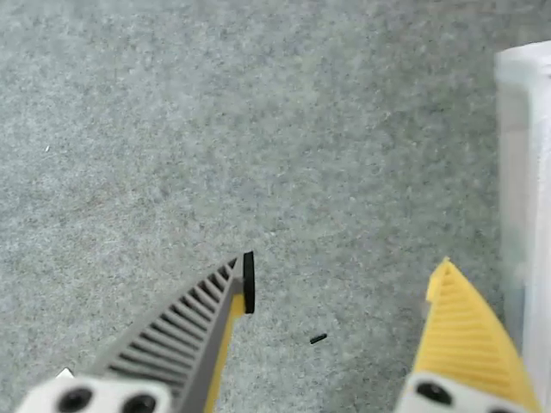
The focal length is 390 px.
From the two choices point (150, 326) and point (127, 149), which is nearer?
point (150, 326)

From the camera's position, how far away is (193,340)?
0.091 meters

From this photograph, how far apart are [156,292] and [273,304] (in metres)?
0.087

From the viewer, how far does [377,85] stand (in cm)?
26.8

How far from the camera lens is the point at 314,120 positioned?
0.893 feet

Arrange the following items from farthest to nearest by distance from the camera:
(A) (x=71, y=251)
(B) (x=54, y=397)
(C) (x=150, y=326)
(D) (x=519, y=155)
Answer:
(A) (x=71, y=251) > (D) (x=519, y=155) > (C) (x=150, y=326) > (B) (x=54, y=397)

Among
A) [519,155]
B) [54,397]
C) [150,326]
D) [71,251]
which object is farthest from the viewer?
[71,251]

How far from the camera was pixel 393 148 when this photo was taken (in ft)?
0.884

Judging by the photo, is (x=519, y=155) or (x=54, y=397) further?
(x=519, y=155)

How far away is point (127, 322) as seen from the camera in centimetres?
29.3

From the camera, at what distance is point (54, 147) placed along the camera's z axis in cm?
28.8

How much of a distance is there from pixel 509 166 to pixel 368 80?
11.1 cm

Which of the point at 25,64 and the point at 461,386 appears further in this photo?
the point at 25,64

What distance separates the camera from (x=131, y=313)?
0.292 m

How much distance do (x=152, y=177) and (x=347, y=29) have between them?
0.170m

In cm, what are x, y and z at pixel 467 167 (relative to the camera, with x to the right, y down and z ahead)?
(13.7, -2.3, 26.7)

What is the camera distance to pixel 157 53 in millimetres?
278

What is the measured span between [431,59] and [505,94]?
2.13 inches

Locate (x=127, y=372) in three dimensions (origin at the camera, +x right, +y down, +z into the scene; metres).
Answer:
(-0.028, 0.035, 0.081)

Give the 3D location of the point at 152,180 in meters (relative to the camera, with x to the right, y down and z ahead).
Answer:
(-0.082, -0.015, 0.284)

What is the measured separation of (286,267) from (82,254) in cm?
15.2

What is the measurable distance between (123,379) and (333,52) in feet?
0.807

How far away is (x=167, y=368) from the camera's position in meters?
0.081
